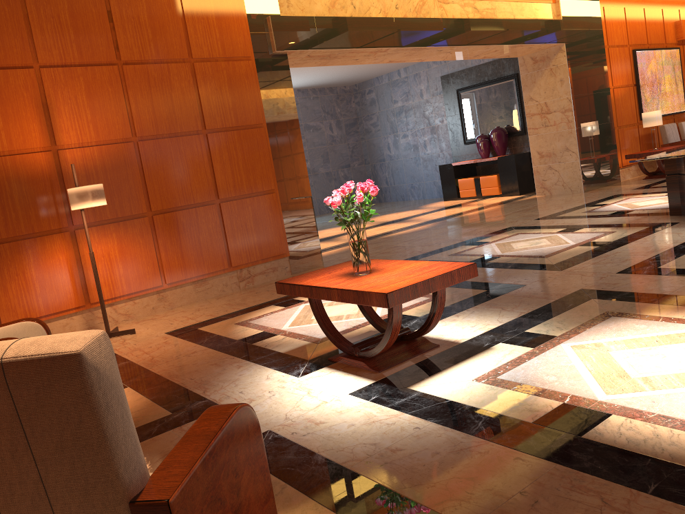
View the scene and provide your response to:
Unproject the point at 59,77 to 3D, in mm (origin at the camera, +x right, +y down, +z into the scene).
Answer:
(-2788, -1766, 5947)

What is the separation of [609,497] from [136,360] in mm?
3756

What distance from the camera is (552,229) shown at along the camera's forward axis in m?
7.70

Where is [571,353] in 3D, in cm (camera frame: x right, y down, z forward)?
(127, 53, 342)

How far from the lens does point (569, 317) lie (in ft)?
13.3

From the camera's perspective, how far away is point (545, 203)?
34.8 ft

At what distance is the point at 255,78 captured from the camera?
722cm

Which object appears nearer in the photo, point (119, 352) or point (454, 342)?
point (454, 342)

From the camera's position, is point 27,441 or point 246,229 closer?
point 27,441

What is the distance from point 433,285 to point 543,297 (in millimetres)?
1577

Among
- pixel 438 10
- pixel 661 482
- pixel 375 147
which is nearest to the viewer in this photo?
pixel 661 482

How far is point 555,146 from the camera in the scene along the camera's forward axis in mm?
11520

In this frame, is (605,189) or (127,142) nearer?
(127,142)

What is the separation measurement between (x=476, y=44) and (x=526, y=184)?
14.0 ft

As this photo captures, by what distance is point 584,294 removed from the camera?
453 centimetres

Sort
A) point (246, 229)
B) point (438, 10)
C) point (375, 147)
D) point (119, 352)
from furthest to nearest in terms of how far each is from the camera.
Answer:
point (375, 147) > point (438, 10) > point (246, 229) > point (119, 352)

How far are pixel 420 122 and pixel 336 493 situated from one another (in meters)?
14.1

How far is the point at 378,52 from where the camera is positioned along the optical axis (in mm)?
8565

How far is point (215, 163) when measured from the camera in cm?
694

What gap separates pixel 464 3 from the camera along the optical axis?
9.43 meters

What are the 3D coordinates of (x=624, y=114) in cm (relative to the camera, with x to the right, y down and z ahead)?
(571, -287, 1220)

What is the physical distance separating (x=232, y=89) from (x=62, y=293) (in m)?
2.92

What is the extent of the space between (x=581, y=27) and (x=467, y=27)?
3.17 meters
